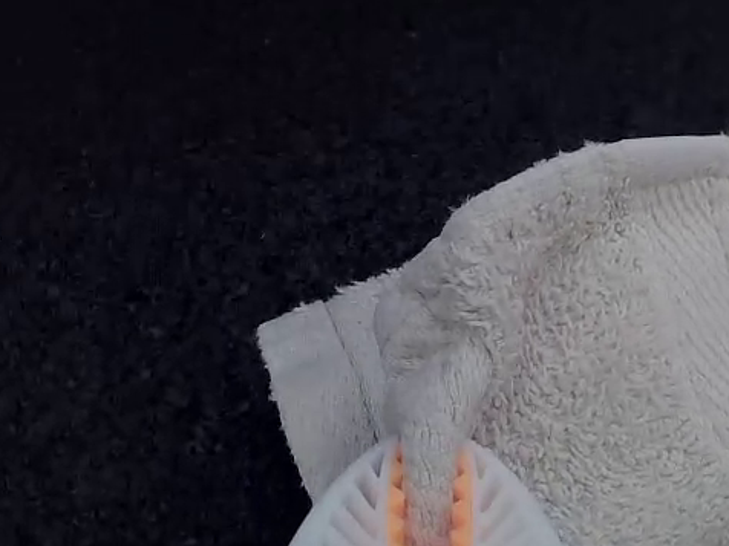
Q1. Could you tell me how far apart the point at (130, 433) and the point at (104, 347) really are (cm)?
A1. It's about 2.0 centimetres.

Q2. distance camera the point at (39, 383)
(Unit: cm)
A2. The point at (39, 383) sits about 16.7 centimetres away.

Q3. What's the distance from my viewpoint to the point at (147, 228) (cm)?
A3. Roughly 18.5 centimetres from the viewpoint.

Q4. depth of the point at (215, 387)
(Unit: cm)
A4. It's roughly 17.1 centimetres from the lens.

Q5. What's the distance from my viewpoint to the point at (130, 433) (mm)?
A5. The depth is 165 millimetres.

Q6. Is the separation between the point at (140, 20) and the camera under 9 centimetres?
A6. no

